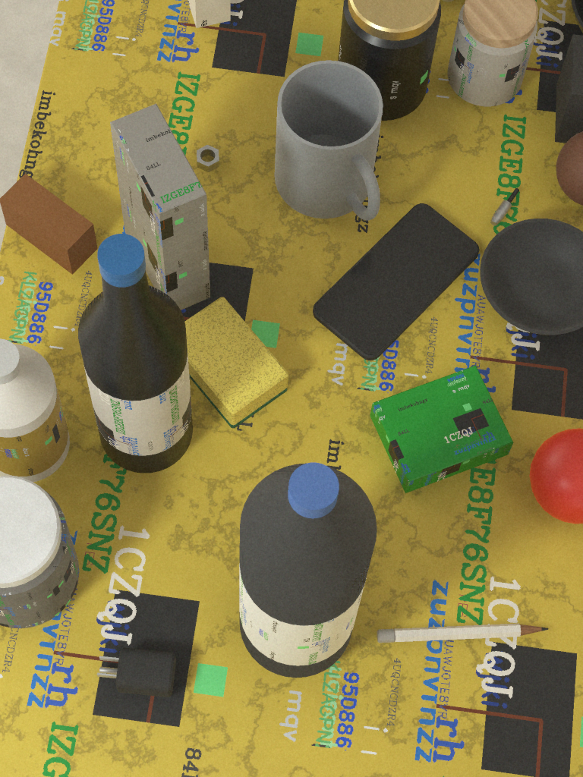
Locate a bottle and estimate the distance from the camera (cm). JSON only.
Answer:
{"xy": [303, 567], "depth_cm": 97.5}

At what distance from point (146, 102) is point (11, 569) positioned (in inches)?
19.24

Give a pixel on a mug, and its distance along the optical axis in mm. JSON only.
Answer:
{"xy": [328, 120], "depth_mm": 1371}

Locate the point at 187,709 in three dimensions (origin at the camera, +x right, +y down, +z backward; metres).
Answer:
(-0.079, 0.243, -1.191)

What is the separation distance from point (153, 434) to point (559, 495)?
1.032 ft

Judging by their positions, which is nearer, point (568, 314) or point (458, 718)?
point (458, 718)

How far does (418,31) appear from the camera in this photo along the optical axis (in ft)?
4.238

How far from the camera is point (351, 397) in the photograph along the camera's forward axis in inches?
51.07

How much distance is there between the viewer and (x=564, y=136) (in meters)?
1.391

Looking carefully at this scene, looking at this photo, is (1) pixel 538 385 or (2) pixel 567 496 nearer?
(2) pixel 567 496

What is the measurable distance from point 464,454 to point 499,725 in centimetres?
21.2

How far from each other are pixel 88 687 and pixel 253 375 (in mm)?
278

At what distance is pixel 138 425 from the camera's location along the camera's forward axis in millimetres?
1171

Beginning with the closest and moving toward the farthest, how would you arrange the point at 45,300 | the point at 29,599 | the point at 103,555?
the point at 29,599, the point at 103,555, the point at 45,300

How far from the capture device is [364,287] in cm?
132.9

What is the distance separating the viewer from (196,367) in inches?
49.86

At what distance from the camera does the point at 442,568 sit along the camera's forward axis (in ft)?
4.073

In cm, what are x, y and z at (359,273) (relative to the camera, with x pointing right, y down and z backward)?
(5.8, -9.8, -133.4)

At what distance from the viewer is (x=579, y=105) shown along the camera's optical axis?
1346mm
